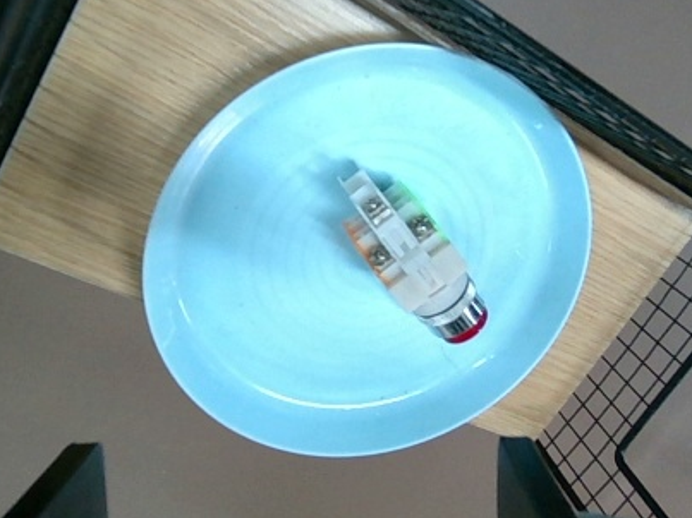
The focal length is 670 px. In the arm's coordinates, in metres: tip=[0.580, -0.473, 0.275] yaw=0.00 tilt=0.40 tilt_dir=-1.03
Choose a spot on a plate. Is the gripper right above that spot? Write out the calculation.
Plate: at (242, 301)
Spot straight below the gripper: (256, 239)
Error right in the picture: about -0.008 m
Error up in the picture: about -0.028 m
Picture right, in the arm's axes = (cos(yaw), sin(yaw)) = (cos(0.00), sin(0.00)) = (1.000, 0.000)
Picture up, in the arm's axes = (-sin(yaw), cos(yaw)) = (0.000, 1.000)
Move = error right * picture right + error up * picture up = -0.008 * (1.000, 0.000) + (-0.028) * (0.000, 1.000) = (-0.008, -0.028) m
Goal = tip + move = (0.580, -0.473) + (-0.008, -0.028) = (0.572, -0.501) m
Length of the move = sqrt((-0.008)^2 + (-0.028)^2) = 0.029 m
Lined up (within 0.02 m)? 0.029 >= 0.02, so no
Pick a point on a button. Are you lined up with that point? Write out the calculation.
Button: at (411, 259)
Spot straight below the gripper: (256, 239)
Error right in the picture: about 0.054 m
Error up in the picture: about 0.001 m
Picture right, in the arm's axes = (cos(yaw), sin(yaw)) = (cos(0.00), sin(0.00)) = (1.000, 0.000)
Picture up, in the arm's axes = (-sin(yaw), cos(yaw)) = (0.000, 1.000)
Move = error right * picture right + error up * picture up = 0.054 * (1.000, 0.000) + 0.001 * (0.000, 1.000) = (0.054, 0.001) m
Goal = tip + move = (0.580, -0.473) + (0.054, 0.001) = (0.634, -0.472) m
Length of the move = sqrt(0.054^2 + 0.001^2) = 0.054 m
Lined up (within 0.02 m)? 0.054 >= 0.02, so no
